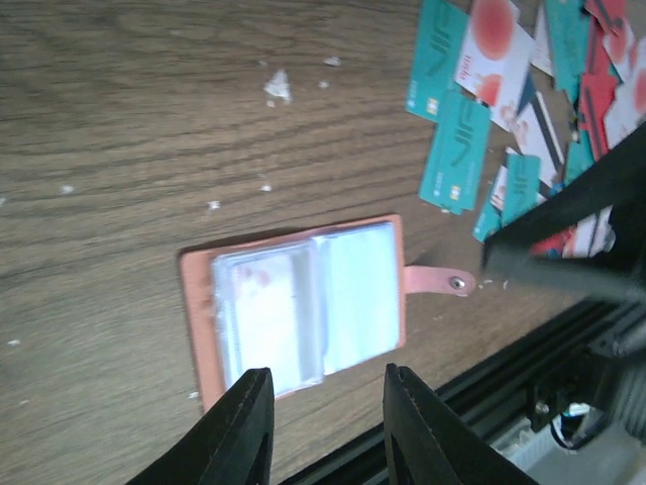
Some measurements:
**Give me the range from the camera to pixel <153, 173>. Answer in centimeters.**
19.9 centimeters

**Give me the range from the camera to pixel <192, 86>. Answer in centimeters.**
20.3 centimeters

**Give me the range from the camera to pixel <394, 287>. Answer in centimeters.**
29.3 centimeters

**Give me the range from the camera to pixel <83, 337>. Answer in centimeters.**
19.3 centimeters

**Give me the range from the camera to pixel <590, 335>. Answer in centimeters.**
49.9 centimeters

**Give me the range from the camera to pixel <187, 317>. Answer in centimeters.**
22.0 centimeters

